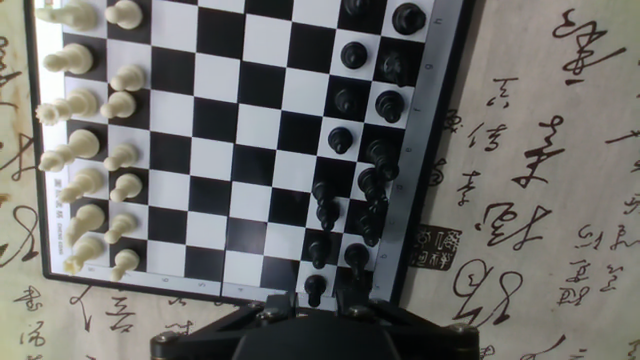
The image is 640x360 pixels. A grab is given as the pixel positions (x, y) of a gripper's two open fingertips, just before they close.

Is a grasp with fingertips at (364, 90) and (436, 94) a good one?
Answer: No

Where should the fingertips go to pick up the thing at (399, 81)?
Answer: [[365, 66], [424, 66]]

